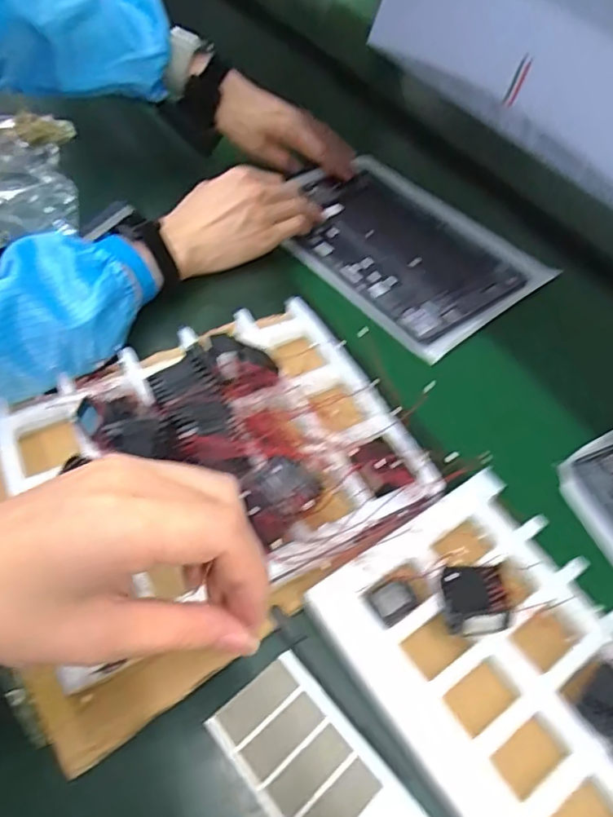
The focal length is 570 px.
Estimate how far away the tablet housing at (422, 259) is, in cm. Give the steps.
Edges: (294, 180), (506, 312)
Actual size ≈ 26.7 cm
Size in the image = √((506 - 294)² + (312 - 180)²) = 250 px
Depth = focal length × actual size / size in the image = 570 × 26.7 / 250 = 60.9 cm
